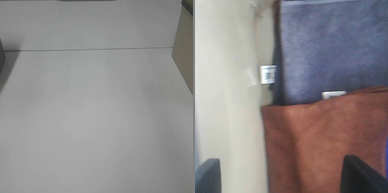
Lining my fingers up with the white tag @ <267, 74> takes a sideways move of eleven millimetres left.
Lining my fingers up with the grey towel @ <343, 44> takes a sideways move of ninety-three millimetres right.
Lining my fingers up with the brown towel @ <329, 150> takes a sideways move of sixty-eight millimetres right.
